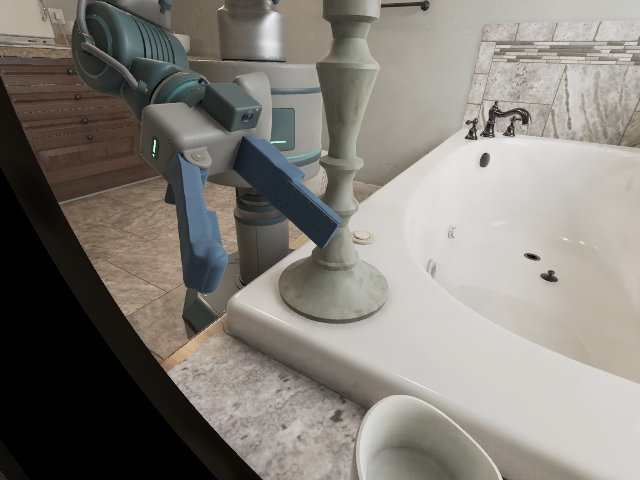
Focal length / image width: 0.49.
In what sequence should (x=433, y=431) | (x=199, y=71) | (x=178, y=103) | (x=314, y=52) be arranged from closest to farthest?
(x=433, y=431) < (x=178, y=103) < (x=199, y=71) < (x=314, y=52)

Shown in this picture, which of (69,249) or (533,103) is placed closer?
(69,249)

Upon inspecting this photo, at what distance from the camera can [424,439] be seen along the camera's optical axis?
8.22 inches

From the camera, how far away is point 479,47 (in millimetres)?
1749

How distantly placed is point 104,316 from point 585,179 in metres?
1.96

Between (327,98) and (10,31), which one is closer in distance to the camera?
(327,98)

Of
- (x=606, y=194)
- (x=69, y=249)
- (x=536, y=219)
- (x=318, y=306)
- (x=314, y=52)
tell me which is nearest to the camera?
(x=69, y=249)

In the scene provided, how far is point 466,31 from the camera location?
1751 mm

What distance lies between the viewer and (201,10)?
2.55 m

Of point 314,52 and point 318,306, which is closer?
point 318,306

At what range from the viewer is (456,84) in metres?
1.87

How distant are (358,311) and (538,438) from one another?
0.676 feet

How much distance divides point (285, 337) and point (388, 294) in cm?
15.8

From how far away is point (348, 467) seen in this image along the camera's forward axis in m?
0.30

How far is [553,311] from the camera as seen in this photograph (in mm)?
1130

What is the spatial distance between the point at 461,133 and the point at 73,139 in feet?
7.38

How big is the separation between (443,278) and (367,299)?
0.96 meters

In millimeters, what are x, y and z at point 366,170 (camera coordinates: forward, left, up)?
(2367, -339, 507)

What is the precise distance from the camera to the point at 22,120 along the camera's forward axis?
1.75 meters

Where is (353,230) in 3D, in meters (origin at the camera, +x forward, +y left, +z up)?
(0.633, -0.065, 0.019)

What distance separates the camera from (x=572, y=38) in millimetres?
1546

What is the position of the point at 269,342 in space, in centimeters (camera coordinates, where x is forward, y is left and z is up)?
(41.0, 6.4, -13.0)

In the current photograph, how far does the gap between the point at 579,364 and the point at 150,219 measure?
79.86 inches
